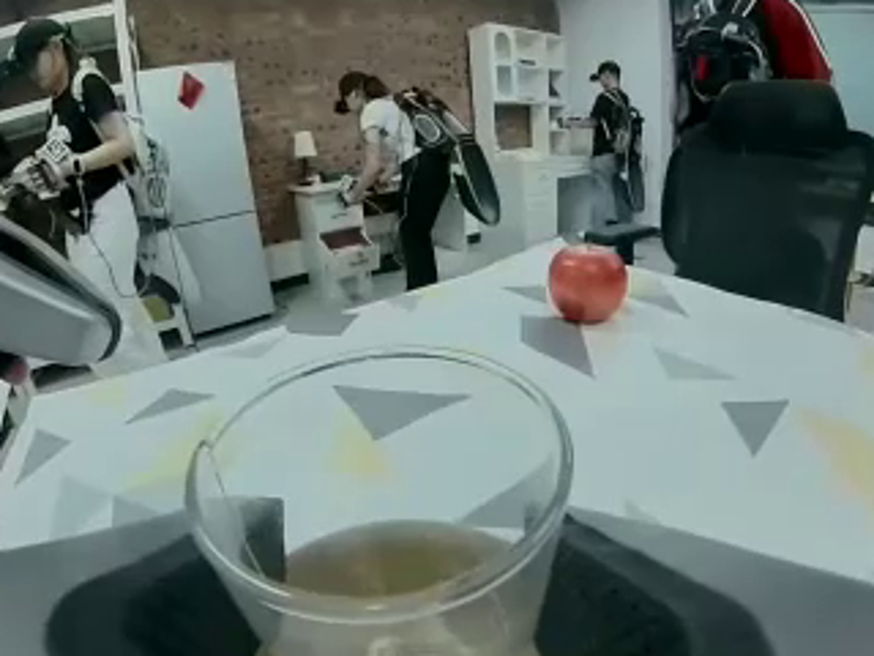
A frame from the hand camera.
will need to grip the red apple at [591, 277], how wide is it
In mm, please. Answer in JSON.
Answer:
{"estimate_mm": 73}
Find the depth of the red apple at [591, 277]. In mm, please. Answer in JSON.
Answer:
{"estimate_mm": 371}
